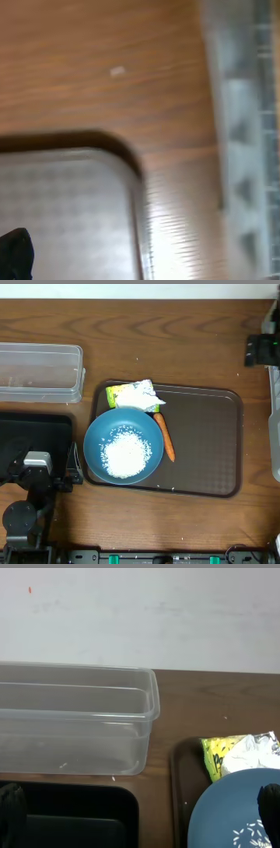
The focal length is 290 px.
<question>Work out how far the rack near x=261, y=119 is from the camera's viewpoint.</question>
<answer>It's 14.8 cm away.</answer>
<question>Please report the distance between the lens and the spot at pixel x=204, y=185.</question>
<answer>It's roughly 26.5 cm from the lens.</answer>
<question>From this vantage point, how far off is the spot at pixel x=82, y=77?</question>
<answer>That's 25.7 cm.</answer>
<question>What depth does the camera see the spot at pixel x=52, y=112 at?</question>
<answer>Close to 26.5 cm.</answer>
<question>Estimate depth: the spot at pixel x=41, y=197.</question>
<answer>Estimated at 27.8 cm.</answer>
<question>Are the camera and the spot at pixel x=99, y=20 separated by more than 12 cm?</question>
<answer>yes</answer>
